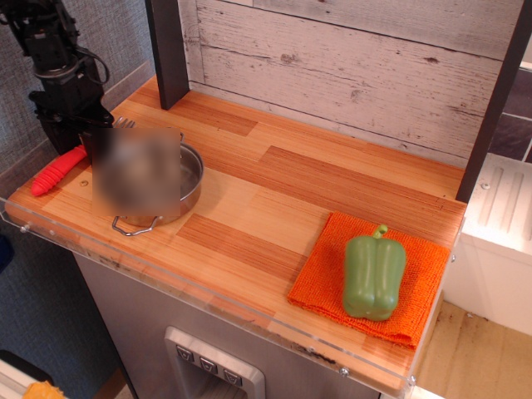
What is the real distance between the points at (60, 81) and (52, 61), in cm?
1.8
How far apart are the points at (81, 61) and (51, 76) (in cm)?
3.4
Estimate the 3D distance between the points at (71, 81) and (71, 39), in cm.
3.8
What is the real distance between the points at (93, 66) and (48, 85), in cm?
4.4
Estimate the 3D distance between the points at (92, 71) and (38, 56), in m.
0.052
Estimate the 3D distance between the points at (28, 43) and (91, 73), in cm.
6.2
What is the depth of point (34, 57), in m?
0.437
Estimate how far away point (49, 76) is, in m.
0.441
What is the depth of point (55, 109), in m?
0.480
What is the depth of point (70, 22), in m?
0.444
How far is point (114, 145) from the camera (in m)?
0.482
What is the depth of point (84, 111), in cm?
47.9
